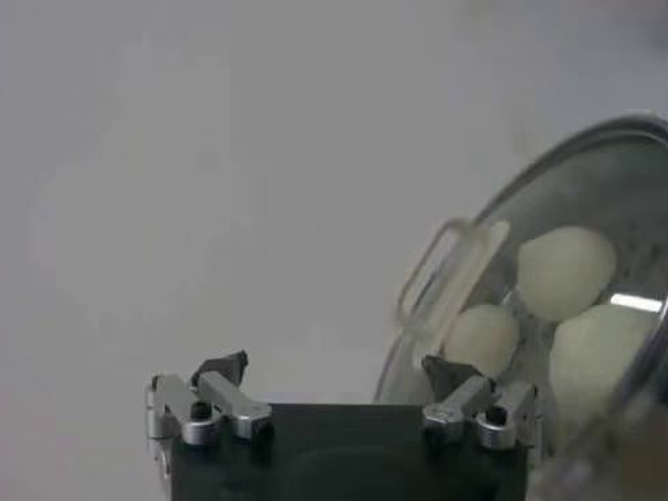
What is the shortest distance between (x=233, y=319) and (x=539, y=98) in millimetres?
588

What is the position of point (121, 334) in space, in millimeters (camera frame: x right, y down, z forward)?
(-291, 114, 600)

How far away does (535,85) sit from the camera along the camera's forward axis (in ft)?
2.381

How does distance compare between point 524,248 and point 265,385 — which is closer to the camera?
point 524,248

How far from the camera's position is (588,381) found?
24.0 centimetres

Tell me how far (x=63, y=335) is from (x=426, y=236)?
528mm

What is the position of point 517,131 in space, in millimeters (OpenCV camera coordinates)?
(288, -187, 711)

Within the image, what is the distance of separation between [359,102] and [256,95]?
153 millimetres

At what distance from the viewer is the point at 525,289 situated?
358 mm

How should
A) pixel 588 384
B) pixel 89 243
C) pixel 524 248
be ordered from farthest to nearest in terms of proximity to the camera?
pixel 89 243 > pixel 524 248 > pixel 588 384

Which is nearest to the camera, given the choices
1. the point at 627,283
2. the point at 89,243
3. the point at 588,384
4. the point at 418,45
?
the point at 588,384

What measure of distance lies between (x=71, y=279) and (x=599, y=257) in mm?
613

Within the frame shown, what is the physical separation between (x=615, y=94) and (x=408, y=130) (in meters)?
0.365

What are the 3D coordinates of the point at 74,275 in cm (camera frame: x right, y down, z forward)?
(-35.6, 3.4, 59.7)

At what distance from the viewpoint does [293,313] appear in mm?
637

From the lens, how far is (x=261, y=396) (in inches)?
24.33

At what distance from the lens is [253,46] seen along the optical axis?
0.656 meters

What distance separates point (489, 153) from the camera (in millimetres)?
700

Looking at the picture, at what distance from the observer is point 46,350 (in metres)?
0.583

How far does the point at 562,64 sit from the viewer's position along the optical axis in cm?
73.8

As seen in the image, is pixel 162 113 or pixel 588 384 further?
pixel 162 113

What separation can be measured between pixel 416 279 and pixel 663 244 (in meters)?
0.374

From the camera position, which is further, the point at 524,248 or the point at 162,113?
the point at 162,113
